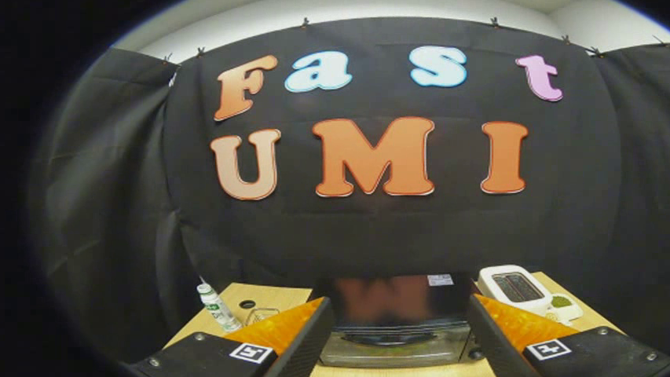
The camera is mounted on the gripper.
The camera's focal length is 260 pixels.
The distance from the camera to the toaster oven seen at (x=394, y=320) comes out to 37.0 cm.
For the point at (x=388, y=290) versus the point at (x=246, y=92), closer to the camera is the point at (x=388, y=290).
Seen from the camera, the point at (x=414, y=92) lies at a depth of 68.9 cm.
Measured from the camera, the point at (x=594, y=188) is 58.0 cm away.
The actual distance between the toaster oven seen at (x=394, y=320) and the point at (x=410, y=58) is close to 78.6 cm.
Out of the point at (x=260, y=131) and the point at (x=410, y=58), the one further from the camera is the point at (x=260, y=131).
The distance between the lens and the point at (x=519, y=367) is 4.7 cm.
